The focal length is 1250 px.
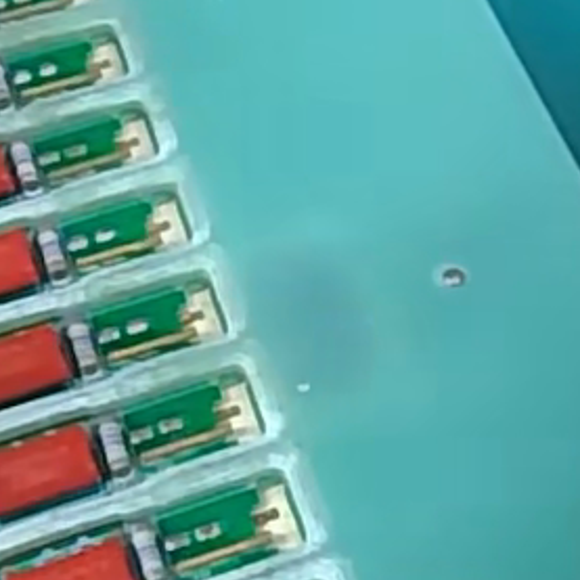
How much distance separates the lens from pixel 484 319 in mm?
177

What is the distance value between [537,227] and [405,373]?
3.2 cm

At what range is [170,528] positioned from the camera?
16.7 cm

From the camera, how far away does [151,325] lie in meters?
0.184

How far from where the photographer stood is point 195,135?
195 millimetres

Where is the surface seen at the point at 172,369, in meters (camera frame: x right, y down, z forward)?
(-0.016, 0.011, 0.176)

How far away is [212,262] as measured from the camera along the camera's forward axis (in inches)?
7.26

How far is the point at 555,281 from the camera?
17.9 cm

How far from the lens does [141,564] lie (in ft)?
0.531

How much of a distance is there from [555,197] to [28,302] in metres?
0.079

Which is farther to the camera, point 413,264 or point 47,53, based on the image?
point 47,53

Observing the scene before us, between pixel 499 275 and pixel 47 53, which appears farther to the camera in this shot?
pixel 47 53

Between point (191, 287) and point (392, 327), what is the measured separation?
0.031 m

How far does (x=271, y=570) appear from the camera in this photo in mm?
160

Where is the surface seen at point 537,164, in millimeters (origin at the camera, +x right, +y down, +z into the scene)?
(38, -19, 192)

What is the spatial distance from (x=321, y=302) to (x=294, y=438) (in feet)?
0.073

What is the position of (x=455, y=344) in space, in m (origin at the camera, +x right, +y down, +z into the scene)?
(0.023, 0.008, 0.175)

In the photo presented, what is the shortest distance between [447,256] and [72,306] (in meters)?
0.055

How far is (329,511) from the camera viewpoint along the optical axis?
16.3 centimetres

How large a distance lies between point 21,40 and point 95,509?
0.273 feet
